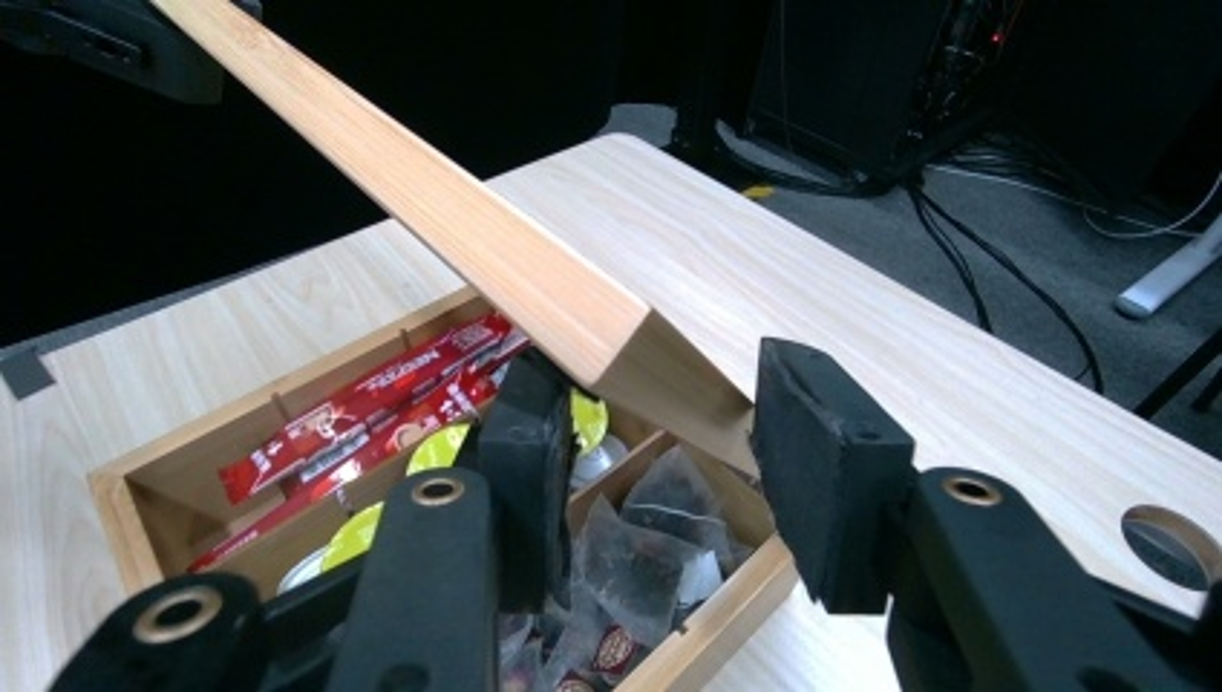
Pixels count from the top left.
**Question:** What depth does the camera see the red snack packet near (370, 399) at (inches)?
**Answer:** ~11.8 inches.

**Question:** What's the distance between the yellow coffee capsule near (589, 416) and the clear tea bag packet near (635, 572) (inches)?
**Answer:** ~3.1 inches.

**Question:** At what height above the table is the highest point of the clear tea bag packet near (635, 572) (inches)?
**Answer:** ~3.2 inches.

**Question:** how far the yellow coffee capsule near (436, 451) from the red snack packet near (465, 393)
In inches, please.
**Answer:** ~1.4 inches.

